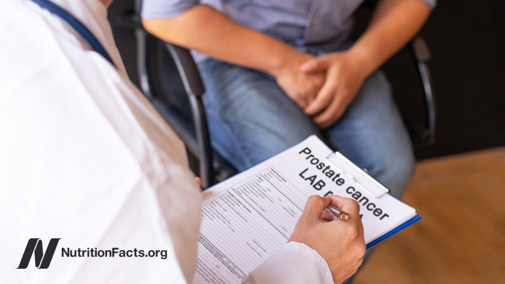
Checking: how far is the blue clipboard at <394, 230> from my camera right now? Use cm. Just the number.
83.7
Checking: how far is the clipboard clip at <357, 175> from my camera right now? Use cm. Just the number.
91.6
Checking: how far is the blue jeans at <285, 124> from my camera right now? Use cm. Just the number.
111.5
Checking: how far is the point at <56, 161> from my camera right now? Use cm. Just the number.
58.0
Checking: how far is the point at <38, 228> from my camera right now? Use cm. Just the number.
58.0
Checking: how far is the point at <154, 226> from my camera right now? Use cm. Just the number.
59.1
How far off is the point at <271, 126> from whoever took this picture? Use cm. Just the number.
111.7
